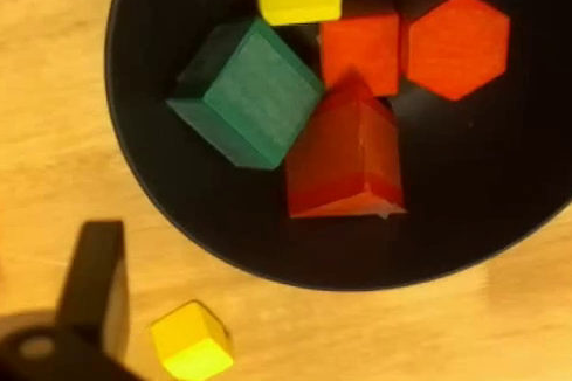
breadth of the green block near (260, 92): 46 millimeters
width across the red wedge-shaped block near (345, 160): 40 millimeters
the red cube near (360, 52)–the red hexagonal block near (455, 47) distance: 33 millimeters
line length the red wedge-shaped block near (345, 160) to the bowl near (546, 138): 72 millimeters
